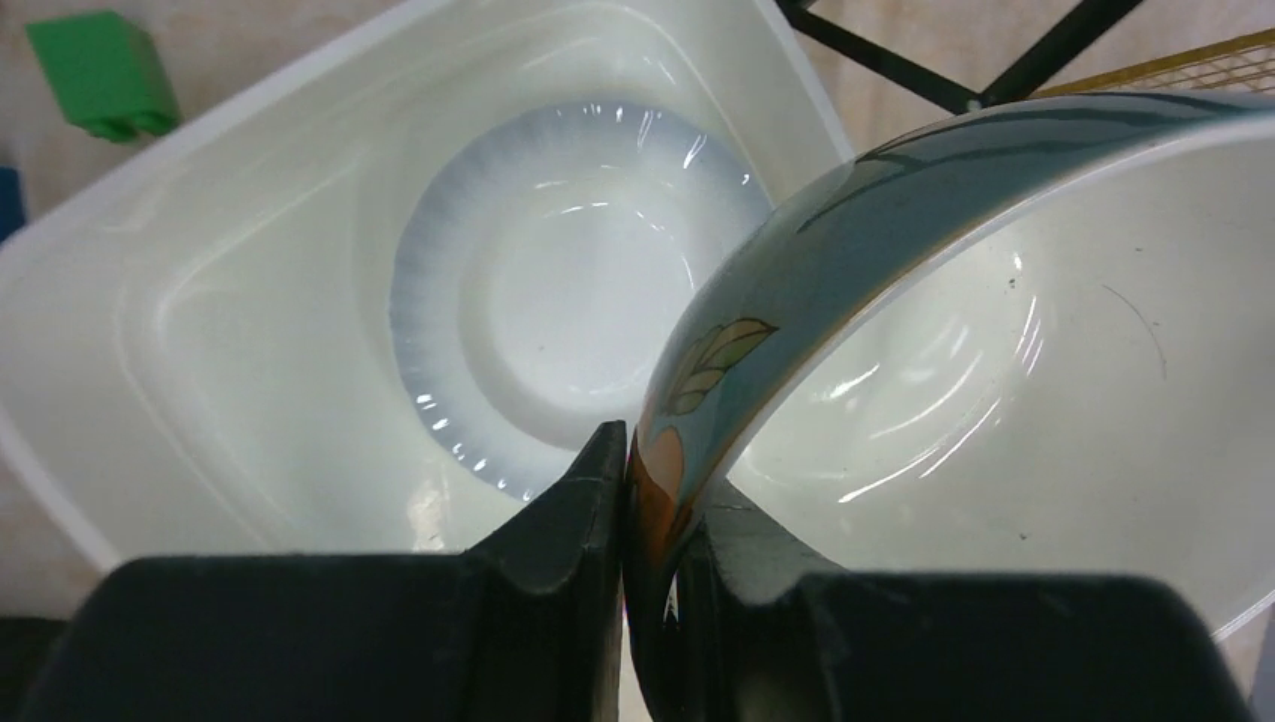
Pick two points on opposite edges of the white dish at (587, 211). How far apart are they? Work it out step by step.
Actual span ≈ 21.2 cm
Edge pixels: (440, 444), (657, 108)
Span in pixels = sqrt((657 - 440)^2 + (444 - 108)^2) = 400 px
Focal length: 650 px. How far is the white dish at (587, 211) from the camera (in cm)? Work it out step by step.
Distance = focal length * actual span / span in pixels = 650 * 21.2 / 400 = 34.5 cm
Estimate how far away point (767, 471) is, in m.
0.173
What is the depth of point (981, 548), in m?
0.174
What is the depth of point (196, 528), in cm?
29.6
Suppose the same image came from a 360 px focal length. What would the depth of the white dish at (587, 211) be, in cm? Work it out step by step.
Distance = focal length * actual span / span in pixels = 360 * 21.2 / 400 = 19.1 cm
